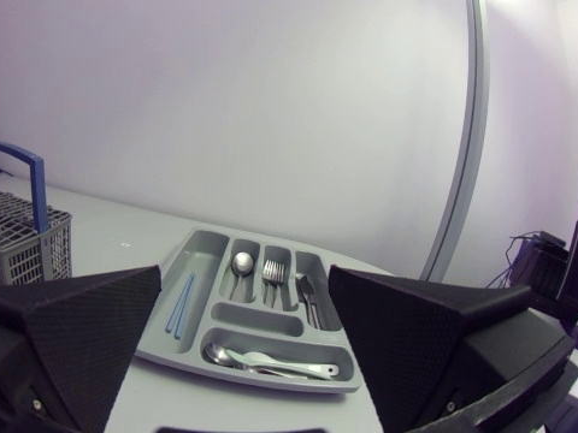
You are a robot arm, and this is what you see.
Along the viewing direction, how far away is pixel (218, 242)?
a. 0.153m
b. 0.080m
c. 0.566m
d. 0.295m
c
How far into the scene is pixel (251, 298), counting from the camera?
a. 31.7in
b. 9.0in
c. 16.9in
c
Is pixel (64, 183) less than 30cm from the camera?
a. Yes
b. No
b
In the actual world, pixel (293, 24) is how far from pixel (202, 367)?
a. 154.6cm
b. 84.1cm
b
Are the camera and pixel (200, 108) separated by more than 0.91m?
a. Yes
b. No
b
